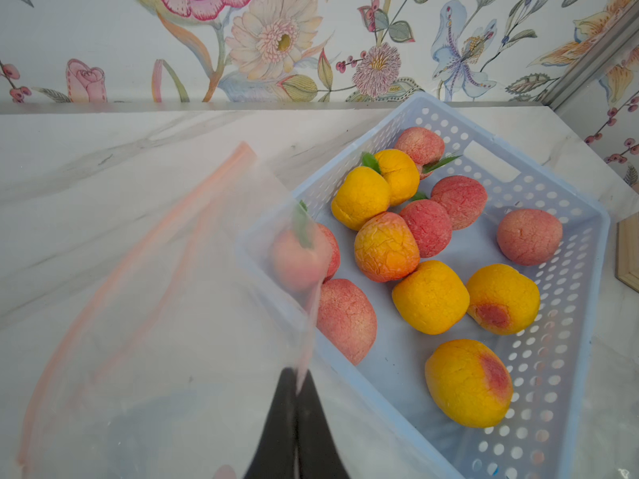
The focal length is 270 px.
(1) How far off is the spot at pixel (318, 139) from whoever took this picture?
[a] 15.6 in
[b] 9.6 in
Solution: [a]
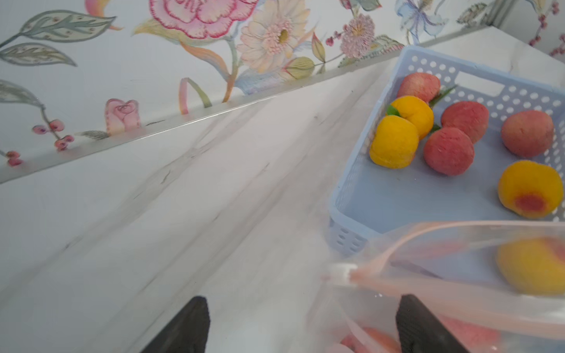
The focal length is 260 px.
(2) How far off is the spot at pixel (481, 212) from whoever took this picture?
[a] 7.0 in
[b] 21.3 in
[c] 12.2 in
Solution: [c]
